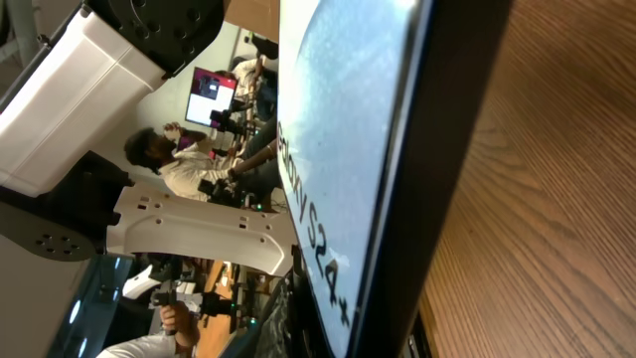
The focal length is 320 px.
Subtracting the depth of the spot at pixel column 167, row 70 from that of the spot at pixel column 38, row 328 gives 3.36 meters.
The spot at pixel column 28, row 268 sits 3.67 meters from the camera.
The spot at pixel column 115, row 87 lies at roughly 0.22 meters from the camera.
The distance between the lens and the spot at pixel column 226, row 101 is 3.11 meters.
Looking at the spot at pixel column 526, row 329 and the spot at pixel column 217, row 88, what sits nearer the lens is the spot at pixel column 526, row 329.
